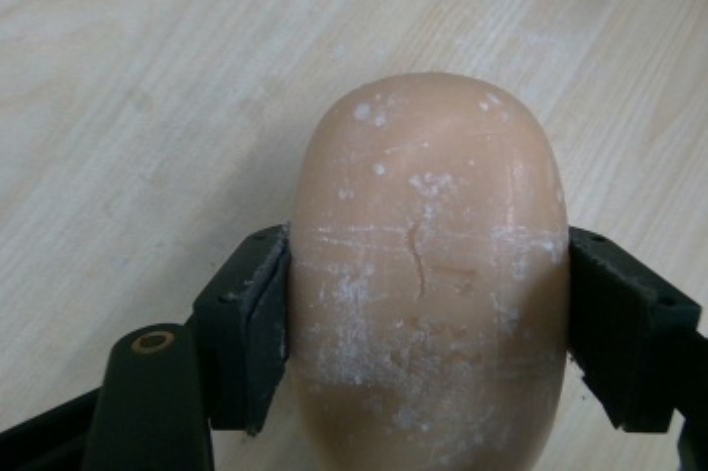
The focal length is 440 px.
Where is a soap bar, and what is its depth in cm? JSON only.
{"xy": [429, 229], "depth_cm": 7.1}
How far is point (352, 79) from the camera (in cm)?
14.5
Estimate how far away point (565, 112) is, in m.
0.16
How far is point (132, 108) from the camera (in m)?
0.13
